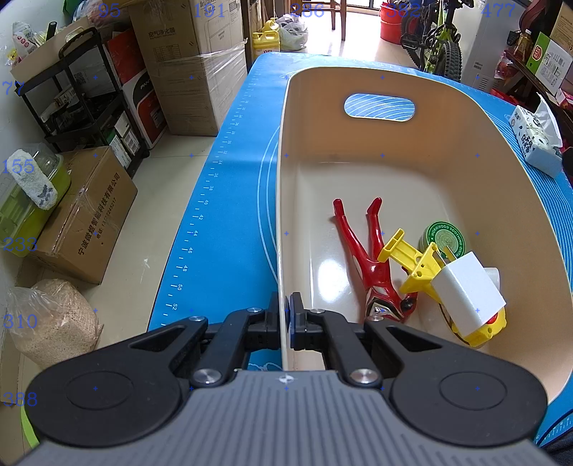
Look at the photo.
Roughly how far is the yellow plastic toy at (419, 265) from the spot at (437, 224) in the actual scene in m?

0.10 m

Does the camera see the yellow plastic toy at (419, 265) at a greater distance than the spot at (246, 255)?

no

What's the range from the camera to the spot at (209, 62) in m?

0.74 m

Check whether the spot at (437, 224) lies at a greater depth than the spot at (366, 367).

yes

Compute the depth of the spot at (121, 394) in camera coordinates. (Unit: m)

0.05 m

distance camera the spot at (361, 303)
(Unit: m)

0.22 m

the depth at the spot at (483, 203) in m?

0.21 m

